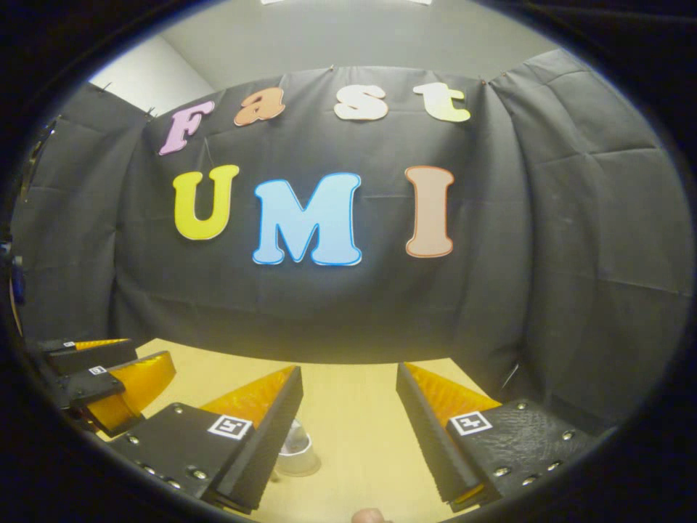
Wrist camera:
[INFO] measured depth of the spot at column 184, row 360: 0.53 m
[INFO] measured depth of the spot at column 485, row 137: 0.60 m
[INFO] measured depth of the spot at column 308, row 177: 0.68 m
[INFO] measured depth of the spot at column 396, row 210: 0.65 m
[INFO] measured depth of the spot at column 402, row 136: 0.65 m
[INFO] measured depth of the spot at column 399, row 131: 0.65 m
